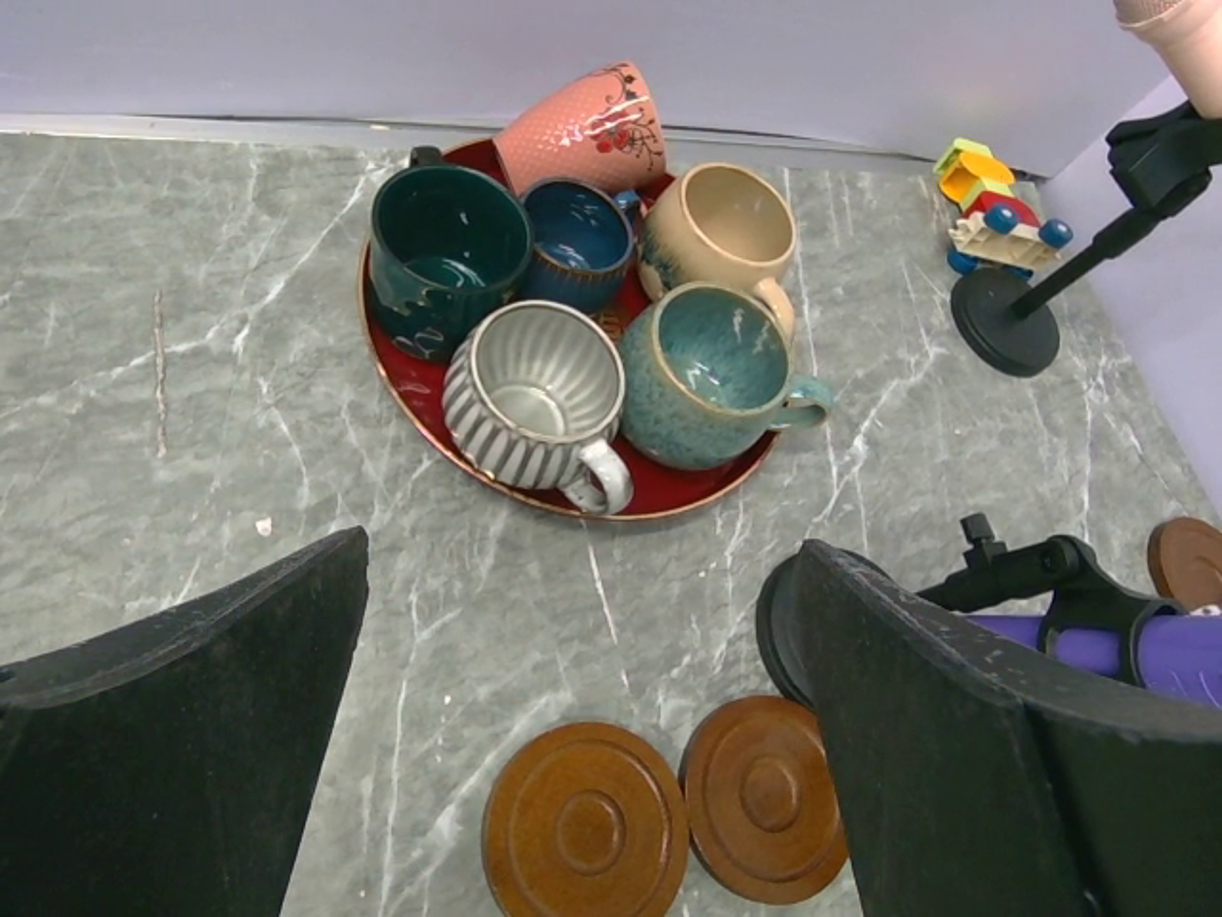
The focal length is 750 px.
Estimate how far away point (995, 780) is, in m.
0.070
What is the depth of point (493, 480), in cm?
43.4
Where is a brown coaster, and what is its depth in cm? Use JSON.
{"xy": [583, 816], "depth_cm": 38.5}
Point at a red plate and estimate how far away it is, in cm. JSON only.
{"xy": [669, 491], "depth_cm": 47.6}
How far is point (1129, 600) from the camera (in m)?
0.307
